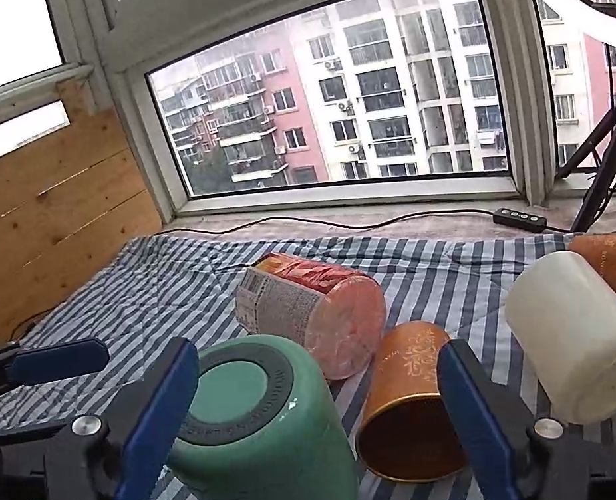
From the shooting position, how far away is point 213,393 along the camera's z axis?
0.15 meters

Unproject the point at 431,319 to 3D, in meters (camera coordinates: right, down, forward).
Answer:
(0.103, 0.059, 0.330)

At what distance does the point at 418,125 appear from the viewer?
563mm

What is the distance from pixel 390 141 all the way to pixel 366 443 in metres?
0.48

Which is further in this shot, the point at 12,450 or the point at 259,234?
the point at 259,234

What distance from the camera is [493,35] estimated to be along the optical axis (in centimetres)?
40.9

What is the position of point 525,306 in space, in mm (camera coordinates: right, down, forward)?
(138, 37, 234)

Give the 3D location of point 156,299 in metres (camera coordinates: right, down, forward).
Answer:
(-0.194, 0.064, 0.501)

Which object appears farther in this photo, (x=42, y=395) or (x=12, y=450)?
(x=42, y=395)

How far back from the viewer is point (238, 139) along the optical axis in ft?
2.39

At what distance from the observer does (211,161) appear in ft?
2.58

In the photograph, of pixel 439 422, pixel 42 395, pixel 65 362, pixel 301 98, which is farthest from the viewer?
pixel 301 98

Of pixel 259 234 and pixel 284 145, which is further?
pixel 284 145

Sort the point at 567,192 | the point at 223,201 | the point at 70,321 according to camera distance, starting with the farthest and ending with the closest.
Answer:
the point at 223,201, the point at 70,321, the point at 567,192

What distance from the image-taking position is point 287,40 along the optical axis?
576mm

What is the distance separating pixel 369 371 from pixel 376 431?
0.09 m

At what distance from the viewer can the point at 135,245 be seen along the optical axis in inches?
26.69

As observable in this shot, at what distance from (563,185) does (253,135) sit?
0.51 meters

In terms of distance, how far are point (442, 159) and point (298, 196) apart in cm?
24.6

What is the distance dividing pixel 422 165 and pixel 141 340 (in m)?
0.46

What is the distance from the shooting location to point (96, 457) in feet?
0.21

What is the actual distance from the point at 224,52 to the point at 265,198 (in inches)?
10.69

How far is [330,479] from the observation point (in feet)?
0.50
